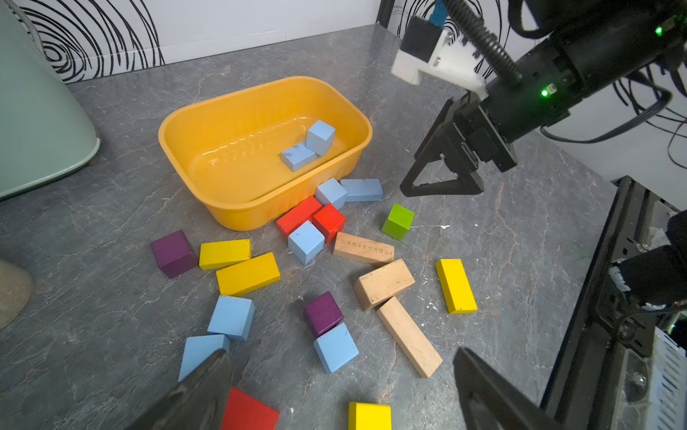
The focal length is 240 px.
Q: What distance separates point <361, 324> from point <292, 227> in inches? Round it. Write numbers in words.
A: Five inches
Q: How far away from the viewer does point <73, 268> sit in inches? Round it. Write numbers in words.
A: Nine inches
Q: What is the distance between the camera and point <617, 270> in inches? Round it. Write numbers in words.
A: Fourteen inches
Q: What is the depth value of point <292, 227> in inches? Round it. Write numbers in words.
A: Eleven inches
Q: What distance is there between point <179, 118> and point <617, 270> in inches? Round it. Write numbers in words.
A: Twenty-four inches
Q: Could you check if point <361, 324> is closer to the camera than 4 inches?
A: No
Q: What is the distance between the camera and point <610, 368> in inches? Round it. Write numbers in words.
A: Eleven inches
